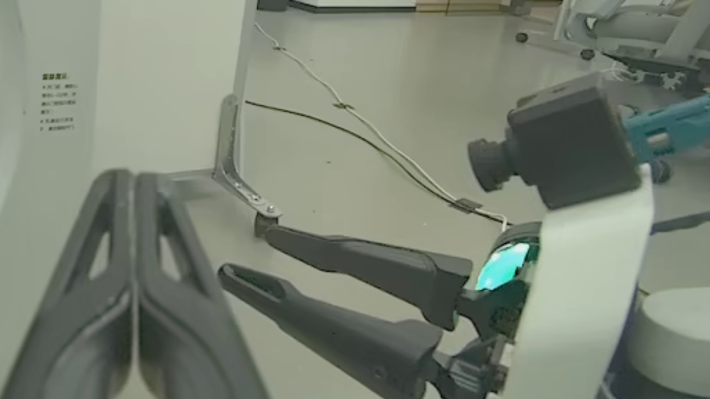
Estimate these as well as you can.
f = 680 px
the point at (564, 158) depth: 0.2 m.
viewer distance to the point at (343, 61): 2.6 m.
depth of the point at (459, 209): 1.6 m.
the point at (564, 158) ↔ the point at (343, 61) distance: 2.4 m.
